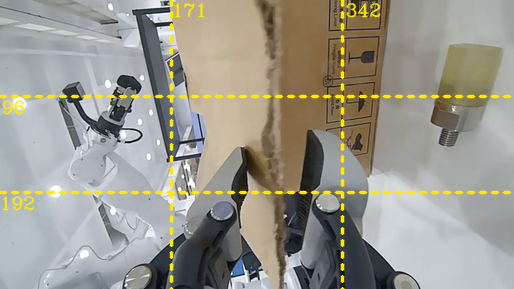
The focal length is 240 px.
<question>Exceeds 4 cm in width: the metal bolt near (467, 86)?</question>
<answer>No</answer>
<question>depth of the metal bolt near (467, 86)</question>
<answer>12.4 cm</answer>
